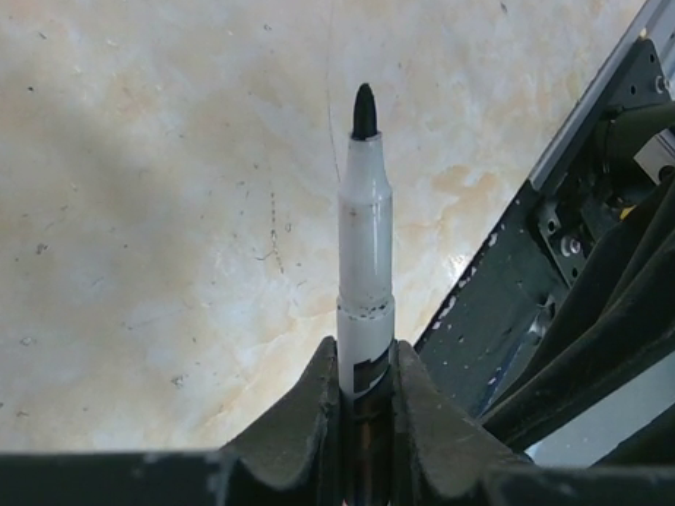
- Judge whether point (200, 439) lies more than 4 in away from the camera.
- Yes.
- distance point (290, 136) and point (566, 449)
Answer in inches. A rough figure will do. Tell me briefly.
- Just about 11 in.
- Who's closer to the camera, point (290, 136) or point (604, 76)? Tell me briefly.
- Point (290, 136), it seems.
